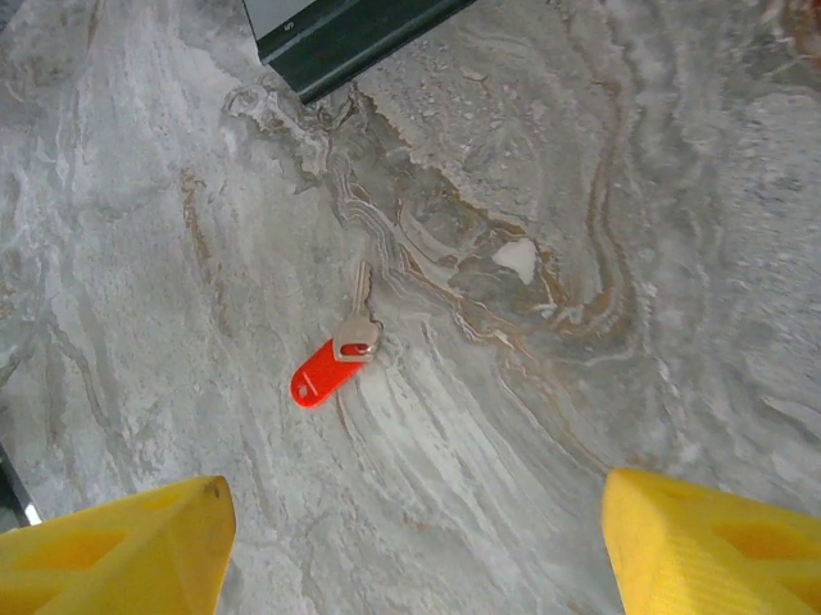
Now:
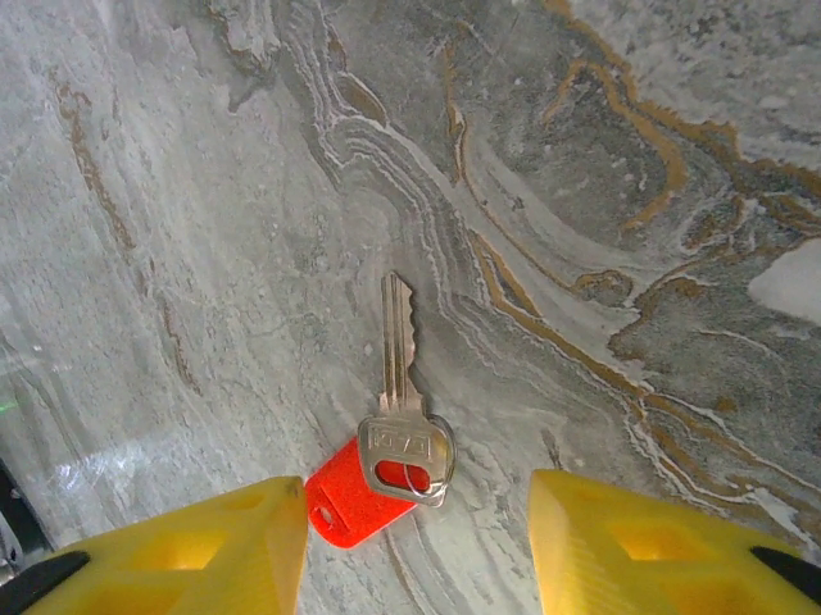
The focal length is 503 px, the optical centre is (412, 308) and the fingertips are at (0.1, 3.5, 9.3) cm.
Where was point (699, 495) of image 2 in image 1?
[477, 336]
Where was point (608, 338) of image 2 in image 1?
[448, 280]
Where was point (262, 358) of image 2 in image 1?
[281, 309]
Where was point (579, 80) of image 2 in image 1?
[443, 193]
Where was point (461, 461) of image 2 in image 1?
[383, 344]
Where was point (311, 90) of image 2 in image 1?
[338, 189]
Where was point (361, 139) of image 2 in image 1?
[358, 208]
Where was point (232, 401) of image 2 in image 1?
[254, 338]
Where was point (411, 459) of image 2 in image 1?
[360, 340]
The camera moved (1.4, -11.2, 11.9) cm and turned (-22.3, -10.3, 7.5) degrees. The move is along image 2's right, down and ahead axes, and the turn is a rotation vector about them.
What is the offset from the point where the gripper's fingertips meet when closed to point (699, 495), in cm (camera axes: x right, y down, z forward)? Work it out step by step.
Match in image 1: (477, 336)
Lens distortion: small
Corrected for the turn = (477, 336) rotated by (22.3, 10.3, -7.5) degrees = (570, 114)
Shift in y = 114 - 495 = -381 px
Pixels from centre = 114 - 308 = -194 px
Depth = (focal length × move down - pixels from centre × move ahead) / shift = (503 × (-11.2) - (-194) × 11.9) / (-381) = (-5633.6 - (-2308.6)) / (-381) = -3325 / (-381) = 8.7 cm
Right of the camera = (x - centre x) × depth / focal length = (699 - 412) × 8.7 / 503 = 5.0 cm
Down from the camera = (y - centre y) × depth / focal length = (495 - 308) × 8.7 / 503 = 3.2 cm
Offset = (right, down, depth) - fingertips = (5.0, 3.2, 8.7) - (0.1, 3.5, 9.3) = (4.9, -0.3, -0.6) cm
Would closing now pinch that exact spot? maybe
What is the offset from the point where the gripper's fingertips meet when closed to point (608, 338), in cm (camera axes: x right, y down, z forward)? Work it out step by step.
Match in image 1: (448, 280)
Lens distortion: small
Corrected for the turn = (448, 280) rotated by (22.3, 10.3, -7.5) degrees = (532, 52)
Shift in y = 52 - 338 = -286 px
Pixels from centre = 52 - 308 = -256 px
Depth = (focal length × move down - pixels from centre × move ahead) / shift = (503 × (-11.2) - (-256) × 11.9) / (-286) = (-5633.6 - (-3046.4)) / (-286) = -2587.2 / (-286) = 9.0 cm
Right of the camera = (x - centre x) × depth / focal length = (608 - 412) × 9.0 / 503 = 3.5 cm
Down from the camera = (y - centre y) × depth / focal length = (338 - 308) × 9.0 / 503 = 0.5 cm
Offset = (right, down, depth) - fingertips = (3.5, 0.5, 9.0) - (0.1, 3.5, 9.3) = (3.4, -3.0, -0.3) cm
Would closing now pinch that exact spot? no
